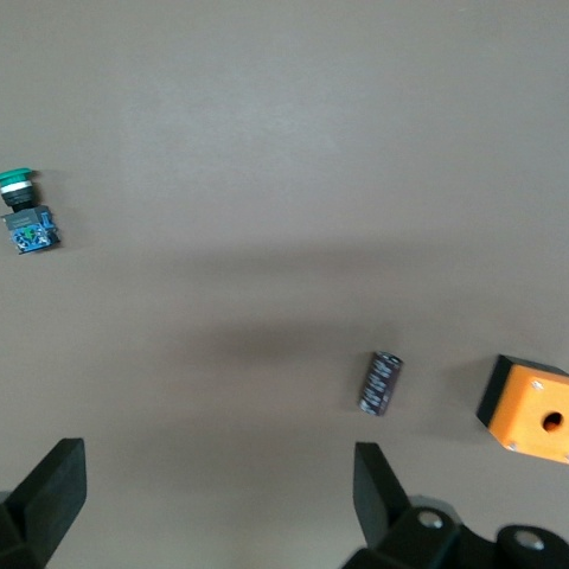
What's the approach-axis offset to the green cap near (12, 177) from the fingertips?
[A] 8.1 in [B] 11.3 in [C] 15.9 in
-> B
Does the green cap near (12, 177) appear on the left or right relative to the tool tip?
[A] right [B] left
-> B
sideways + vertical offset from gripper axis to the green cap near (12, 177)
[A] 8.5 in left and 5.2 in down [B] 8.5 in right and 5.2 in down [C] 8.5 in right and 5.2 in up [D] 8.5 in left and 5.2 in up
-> D
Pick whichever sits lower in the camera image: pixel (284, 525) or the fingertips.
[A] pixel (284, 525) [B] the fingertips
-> A
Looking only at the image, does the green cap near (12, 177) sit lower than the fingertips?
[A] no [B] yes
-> A
